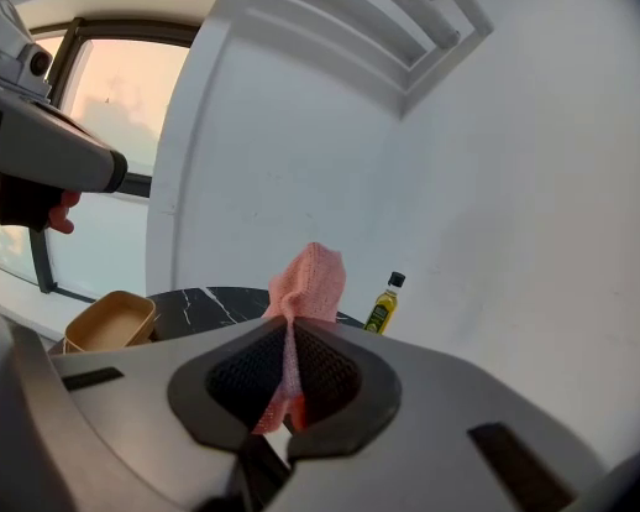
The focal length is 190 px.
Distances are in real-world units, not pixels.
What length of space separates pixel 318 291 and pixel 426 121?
1.028m

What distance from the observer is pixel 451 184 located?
0.652 m

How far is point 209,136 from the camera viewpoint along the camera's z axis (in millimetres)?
522

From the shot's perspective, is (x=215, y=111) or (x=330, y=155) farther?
(x=330, y=155)

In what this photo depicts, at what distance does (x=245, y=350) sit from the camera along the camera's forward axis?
0.238ft

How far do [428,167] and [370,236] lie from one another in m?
0.463

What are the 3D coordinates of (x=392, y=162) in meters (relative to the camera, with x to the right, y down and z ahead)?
(0.404, -0.492, 0.914)

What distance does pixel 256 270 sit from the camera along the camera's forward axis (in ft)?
2.663

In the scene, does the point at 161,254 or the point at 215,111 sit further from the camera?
the point at 161,254

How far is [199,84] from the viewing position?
1.291 ft

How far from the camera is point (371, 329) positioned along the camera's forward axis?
472 millimetres

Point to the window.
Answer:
[122,89]

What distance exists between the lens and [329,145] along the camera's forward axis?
2.422 ft

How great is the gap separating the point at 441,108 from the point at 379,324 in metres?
0.949

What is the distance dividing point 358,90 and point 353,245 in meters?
0.787

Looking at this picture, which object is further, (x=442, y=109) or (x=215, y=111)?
(x=442, y=109)

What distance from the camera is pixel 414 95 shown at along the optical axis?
747mm

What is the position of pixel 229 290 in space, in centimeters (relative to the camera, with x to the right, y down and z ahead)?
(-26.7, 10.7, 51.7)
